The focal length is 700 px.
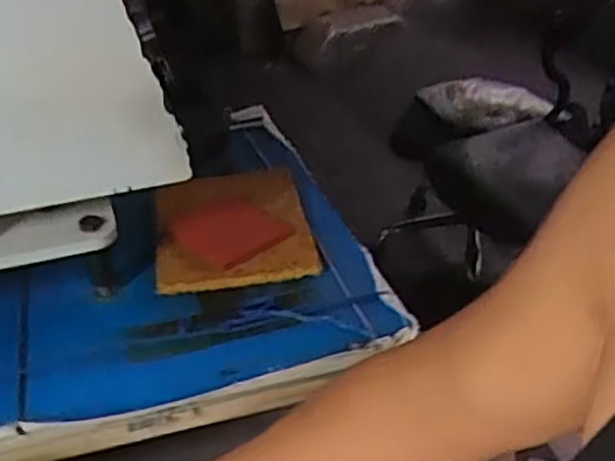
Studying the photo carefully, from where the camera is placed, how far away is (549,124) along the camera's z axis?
6.509 feet

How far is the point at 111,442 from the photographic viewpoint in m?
0.495

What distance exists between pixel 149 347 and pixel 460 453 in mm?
235

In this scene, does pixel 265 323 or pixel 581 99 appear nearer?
pixel 265 323

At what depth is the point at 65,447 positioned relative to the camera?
1.576 feet

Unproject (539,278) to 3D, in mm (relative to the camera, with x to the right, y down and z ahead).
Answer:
(107, 24, 339)

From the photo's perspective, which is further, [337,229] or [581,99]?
[581,99]

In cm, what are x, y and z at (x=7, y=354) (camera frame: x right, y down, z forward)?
(-22.3, 9.1, 49.2)

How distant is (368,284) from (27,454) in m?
0.297

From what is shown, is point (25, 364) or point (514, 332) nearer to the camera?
point (514, 332)

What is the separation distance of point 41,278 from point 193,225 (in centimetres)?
15.1

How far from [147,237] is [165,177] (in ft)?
0.253

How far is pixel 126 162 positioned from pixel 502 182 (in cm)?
149.1

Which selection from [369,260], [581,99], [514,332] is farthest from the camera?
[581,99]

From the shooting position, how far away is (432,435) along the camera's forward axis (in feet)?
1.370

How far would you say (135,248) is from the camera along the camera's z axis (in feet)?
1.957

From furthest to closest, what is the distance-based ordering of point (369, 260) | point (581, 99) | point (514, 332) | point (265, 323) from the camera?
1. point (581, 99)
2. point (369, 260)
3. point (265, 323)
4. point (514, 332)

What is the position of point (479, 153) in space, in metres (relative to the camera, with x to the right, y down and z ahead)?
(0.429, -0.187, 1.871)

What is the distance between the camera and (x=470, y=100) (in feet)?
6.845

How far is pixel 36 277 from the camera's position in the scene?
54.3cm

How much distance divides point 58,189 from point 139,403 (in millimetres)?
171

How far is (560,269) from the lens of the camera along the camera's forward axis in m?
0.324

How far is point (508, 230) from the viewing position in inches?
74.59
